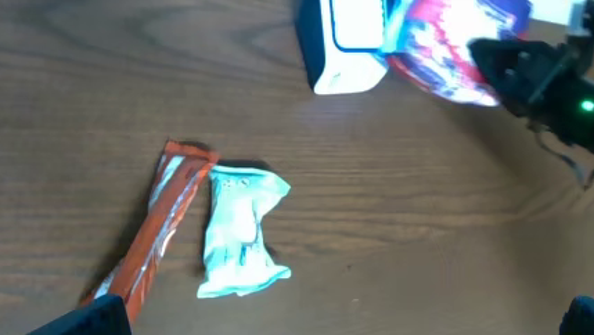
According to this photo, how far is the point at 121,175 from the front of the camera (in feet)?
1.390

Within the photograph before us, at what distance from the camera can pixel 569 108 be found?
1.264 feet

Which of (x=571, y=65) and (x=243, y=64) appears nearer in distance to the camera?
(x=571, y=65)

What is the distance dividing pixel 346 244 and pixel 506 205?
0.266 metres

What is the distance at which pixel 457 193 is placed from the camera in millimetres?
577

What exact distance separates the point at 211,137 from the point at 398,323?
284 mm

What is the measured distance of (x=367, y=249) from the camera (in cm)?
50.1

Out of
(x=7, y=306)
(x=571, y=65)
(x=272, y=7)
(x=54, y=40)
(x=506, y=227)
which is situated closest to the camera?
(x=7, y=306)

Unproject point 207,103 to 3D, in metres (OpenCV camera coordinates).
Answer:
(-0.091, -0.066, 0.475)

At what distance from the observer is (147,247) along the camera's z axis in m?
0.388

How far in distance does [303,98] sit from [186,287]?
240mm

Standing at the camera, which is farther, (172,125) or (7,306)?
(172,125)

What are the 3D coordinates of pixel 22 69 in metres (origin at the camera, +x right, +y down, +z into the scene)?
(-0.238, -0.086, 0.416)

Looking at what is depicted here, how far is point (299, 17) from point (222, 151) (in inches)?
7.59

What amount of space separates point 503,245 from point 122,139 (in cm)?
48.4

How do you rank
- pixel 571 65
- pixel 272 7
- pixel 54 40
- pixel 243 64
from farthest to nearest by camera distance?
pixel 272 7 → pixel 243 64 → pixel 54 40 → pixel 571 65

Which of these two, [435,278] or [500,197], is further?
[500,197]

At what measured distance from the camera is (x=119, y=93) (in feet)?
1.455

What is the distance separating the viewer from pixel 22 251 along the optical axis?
0.379 m

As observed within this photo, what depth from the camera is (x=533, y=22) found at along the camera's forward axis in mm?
760

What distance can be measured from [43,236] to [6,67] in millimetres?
151

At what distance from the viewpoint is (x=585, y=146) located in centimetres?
39.1

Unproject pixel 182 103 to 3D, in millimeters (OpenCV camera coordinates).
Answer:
(-114, -65, 464)
